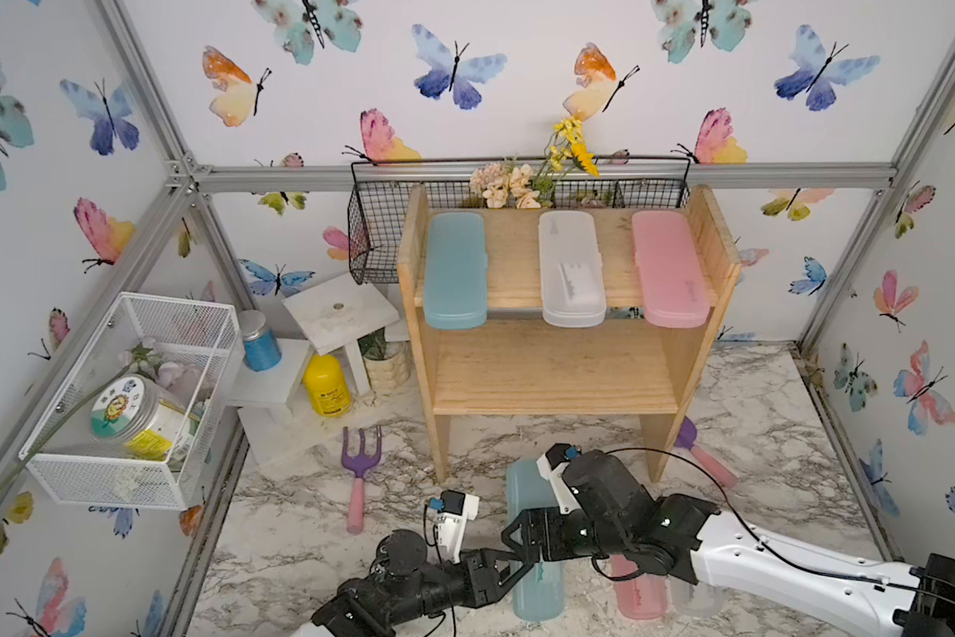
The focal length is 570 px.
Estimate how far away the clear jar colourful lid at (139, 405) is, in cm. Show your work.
Edges: (138, 434), (140, 376)
Actual size ≈ 6.9 cm
Size in the image = sqrt((140 - 138)^2 + (434 - 376)^2) = 58 px
Distance from the camera = focal length * actual size / size in the image = 570 * 6.9 / 58 = 67.8 cm
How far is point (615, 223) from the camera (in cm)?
79.1
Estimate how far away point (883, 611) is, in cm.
44.4
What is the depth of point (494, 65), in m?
0.854
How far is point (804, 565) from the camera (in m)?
0.483
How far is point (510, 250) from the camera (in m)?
0.761
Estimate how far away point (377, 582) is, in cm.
60.6
